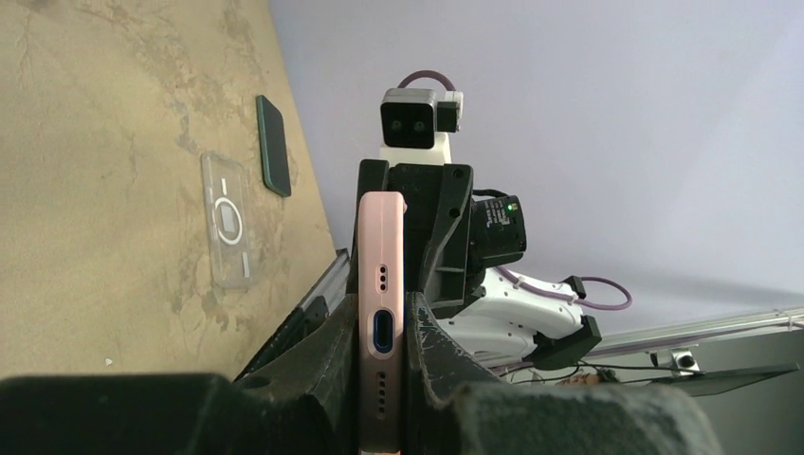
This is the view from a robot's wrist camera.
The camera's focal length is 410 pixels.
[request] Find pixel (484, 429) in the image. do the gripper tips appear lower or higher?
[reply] Higher
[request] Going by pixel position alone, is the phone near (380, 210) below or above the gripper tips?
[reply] Above
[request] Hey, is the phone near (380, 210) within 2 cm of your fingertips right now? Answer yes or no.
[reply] No
